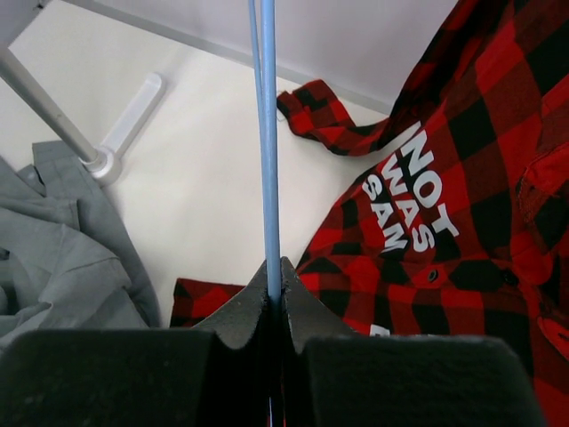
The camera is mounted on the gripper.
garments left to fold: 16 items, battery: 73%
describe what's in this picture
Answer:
A dark gripper sits under a thin light-blue rod-like object, with a red and black plaid garment with white lettering on the right and grey fabric on the left, on a white surface.
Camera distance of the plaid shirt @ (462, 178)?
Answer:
11.2 inches
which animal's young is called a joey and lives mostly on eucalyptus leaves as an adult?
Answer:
koala
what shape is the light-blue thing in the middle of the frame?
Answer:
It's long and thin, like a narrow rod.
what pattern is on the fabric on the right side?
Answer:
red and black plaid
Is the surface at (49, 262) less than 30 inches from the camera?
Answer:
yes
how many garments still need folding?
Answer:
16 items
